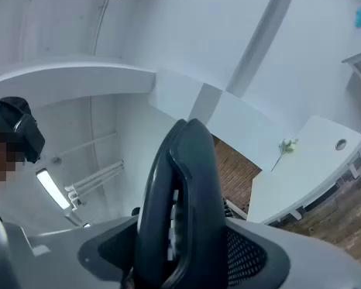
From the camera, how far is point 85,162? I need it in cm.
166.6 cm.
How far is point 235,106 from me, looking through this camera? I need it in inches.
33.3 in.
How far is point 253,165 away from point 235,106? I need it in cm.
62.2 cm.
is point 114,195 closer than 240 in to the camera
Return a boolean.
True
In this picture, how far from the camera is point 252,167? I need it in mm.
1059 mm.
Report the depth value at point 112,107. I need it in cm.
162.7 cm.
